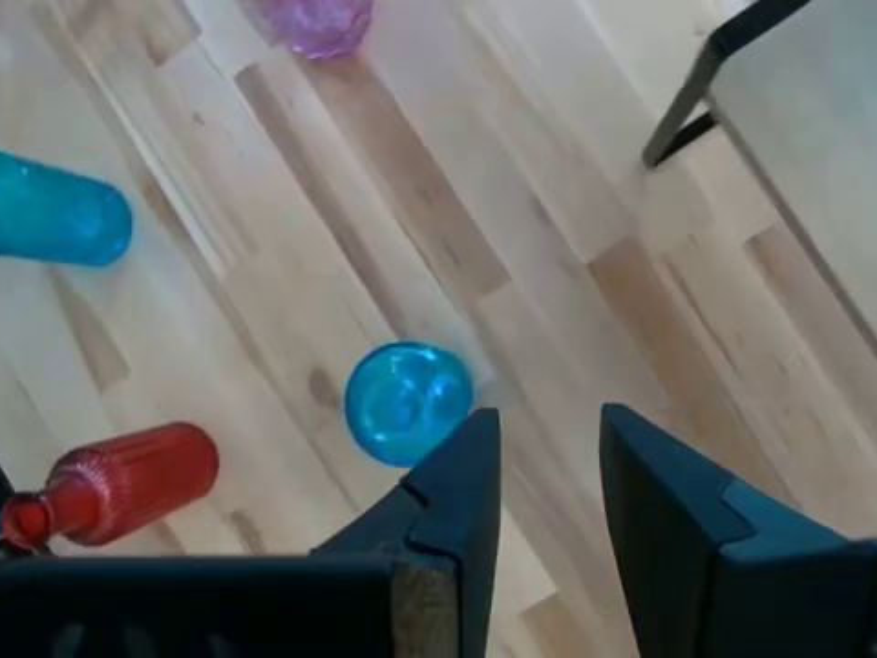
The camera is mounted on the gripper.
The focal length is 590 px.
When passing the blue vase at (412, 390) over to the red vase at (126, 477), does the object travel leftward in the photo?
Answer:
Yes
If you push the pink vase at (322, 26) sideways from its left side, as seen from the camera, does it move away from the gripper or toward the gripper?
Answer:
Toward the gripper
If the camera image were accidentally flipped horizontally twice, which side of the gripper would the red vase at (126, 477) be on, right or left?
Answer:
Left
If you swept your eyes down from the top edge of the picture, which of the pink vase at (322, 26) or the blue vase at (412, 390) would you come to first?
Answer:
The pink vase
